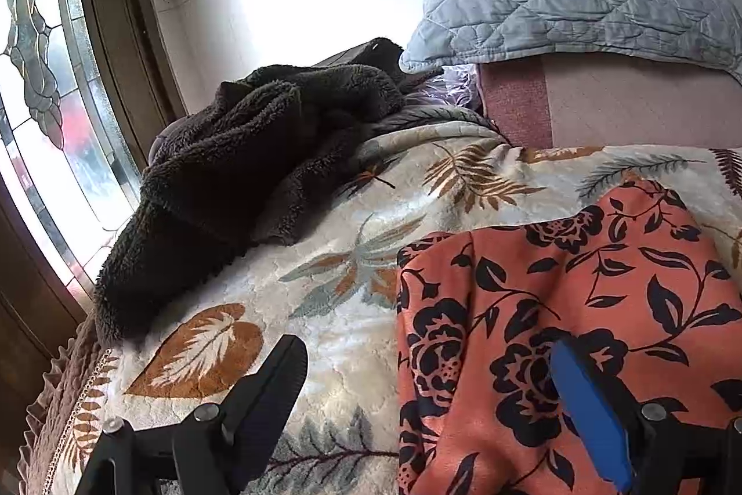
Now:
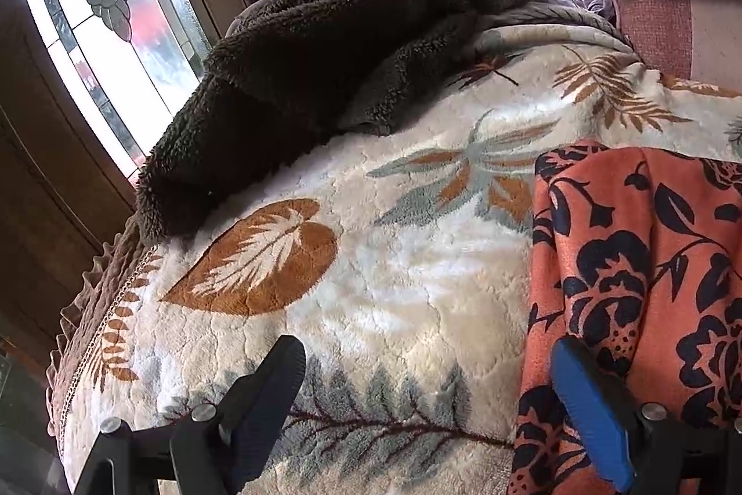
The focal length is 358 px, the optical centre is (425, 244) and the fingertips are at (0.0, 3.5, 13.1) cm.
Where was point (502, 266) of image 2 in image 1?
[381, 334]
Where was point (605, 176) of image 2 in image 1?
[436, 261]
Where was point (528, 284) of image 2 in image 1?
[398, 343]
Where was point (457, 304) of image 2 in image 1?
[353, 365]
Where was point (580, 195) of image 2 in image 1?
[416, 279]
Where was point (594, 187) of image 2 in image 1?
[427, 271]
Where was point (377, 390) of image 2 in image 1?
[307, 435]
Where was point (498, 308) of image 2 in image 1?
[380, 363]
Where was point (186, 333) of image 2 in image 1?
[153, 417]
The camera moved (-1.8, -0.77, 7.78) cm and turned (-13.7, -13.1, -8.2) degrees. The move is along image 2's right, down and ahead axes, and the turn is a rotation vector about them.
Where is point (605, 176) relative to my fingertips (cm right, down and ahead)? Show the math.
In image 1: (436, 261)
Lens distortion: too large to triangulate
Estimated depth: about 14.5 cm
Right of the camera: about 8.2 cm
Down from the camera: about -3.1 cm
Offset = (right, down, depth) - fingertips = (8.2, -3.1, 14.5) - (0.0, 3.5, 13.1) = (8.2, -6.6, 1.4) cm
Between the fingers? no
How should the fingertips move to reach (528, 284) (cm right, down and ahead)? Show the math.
In image 1: (398, 343)
Lens distortion: small
Without the rotation = (398, 343) rotated by (13.7, 13.1, 8.2) degrees = (472, 256)
Disparity in x = 472 - 528 = -56 px
Pixels from centre = 472 - 425 = 47 px
Depth = (focal length * move right - pixels from centre * move ahead) / disparity = (358 * (-1.8) - 47 * 7.78) / (-56) = (-644.4 - 365.66) / (-56) = -1010.06 / (-56) = 18.0 cm
Right of the camera: about 5.4 cm
Down from the camera: about 2.1 cm
Offset = (right, down, depth) - fingertips = (5.4, 2.1, 18.0) - (0.0, 3.5, 13.1) = (5.4, -1.4, 4.9) cm
Between the fingers? no
